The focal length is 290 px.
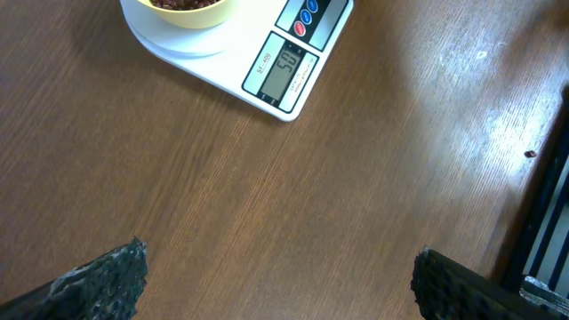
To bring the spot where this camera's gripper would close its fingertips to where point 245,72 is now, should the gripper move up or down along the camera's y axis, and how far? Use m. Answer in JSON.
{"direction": "up", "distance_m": 0.120}

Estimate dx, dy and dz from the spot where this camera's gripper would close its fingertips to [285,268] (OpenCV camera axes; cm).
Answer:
(0.2, 7.3, 19.1)

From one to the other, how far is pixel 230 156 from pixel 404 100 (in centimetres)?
19.2

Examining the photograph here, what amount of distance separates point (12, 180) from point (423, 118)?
1.403 ft

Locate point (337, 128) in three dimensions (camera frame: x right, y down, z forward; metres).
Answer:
(0.055, -0.034, 0.302)

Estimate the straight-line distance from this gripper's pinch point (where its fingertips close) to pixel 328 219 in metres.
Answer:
0.204

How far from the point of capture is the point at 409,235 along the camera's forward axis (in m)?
0.292

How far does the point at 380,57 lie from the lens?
312mm

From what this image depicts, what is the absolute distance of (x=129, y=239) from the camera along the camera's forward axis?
0.935 ft

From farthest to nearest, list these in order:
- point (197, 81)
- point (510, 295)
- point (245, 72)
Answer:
point (197, 81) → point (245, 72) → point (510, 295)

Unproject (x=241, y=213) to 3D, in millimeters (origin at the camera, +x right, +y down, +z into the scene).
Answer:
(-44, 53, 290)

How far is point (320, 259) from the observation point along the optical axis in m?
0.288

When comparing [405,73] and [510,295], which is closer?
[510,295]

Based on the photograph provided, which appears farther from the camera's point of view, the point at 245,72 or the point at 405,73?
the point at 405,73

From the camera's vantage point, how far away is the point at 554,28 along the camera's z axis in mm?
320

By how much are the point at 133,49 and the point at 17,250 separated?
0.232m

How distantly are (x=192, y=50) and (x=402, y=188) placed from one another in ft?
0.817

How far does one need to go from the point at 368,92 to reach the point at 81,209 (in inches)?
12.52

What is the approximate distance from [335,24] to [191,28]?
14.4cm

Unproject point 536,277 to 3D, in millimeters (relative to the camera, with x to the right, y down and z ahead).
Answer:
(243, 113, 276)

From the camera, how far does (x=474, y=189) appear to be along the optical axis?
0.299 m

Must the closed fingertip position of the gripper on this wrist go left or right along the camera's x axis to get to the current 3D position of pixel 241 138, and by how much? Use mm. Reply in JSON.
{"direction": "left", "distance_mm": 44}

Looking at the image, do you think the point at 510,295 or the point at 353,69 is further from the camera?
the point at 353,69

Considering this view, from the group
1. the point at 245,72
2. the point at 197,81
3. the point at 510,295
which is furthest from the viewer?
the point at 197,81

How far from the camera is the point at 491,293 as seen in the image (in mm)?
66

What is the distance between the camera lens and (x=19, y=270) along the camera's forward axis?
279 millimetres

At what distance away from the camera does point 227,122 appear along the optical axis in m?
0.300
